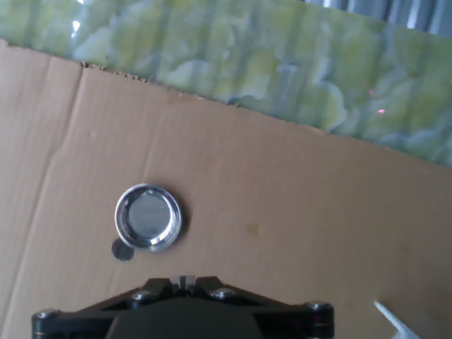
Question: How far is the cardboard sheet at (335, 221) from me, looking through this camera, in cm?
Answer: 39.1cm

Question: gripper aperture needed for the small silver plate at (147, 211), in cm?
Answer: 6.1cm

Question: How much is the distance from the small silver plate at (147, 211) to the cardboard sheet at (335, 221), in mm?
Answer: 173mm

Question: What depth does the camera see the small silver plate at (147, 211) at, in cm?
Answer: 39.3cm

